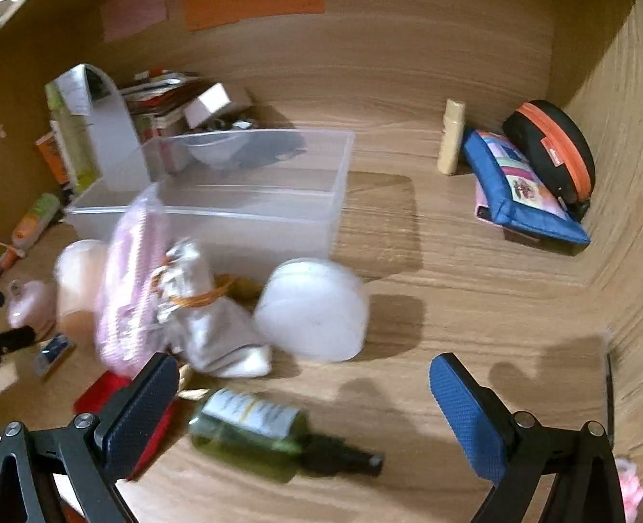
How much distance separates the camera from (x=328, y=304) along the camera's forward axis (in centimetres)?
15.5

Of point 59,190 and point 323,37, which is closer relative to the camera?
point 323,37

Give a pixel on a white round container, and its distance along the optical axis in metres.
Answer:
[313, 309], 0.158 metres

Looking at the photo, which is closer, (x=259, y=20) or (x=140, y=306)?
(x=140, y=306)

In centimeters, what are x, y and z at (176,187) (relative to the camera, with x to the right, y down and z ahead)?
(-19.5, -10.3, 36.3)

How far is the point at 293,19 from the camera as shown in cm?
30.0

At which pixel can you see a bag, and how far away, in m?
[130,285], 0.146 m

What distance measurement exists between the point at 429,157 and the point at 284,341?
35.5cm

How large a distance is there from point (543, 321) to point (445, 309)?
9.6cm

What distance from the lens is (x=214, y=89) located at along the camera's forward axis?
1.060ft

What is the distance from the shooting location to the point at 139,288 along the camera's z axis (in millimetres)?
147

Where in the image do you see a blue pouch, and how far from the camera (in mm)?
[520, 189], 232 mm

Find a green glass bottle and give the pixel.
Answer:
(270, 434)

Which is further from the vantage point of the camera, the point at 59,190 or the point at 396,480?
the point at 59,190

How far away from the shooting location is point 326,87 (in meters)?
0.364

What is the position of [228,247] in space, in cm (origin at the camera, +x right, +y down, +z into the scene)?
(-6.7, -1.1, 20.9)

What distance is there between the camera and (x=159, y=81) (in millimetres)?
317

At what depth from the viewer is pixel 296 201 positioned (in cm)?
32.4

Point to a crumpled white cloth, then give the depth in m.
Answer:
(212,333), 0.157 m

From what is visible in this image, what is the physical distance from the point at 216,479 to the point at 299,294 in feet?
0.388

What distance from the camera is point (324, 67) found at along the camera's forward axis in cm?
34.4

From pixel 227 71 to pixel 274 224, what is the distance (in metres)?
0.334
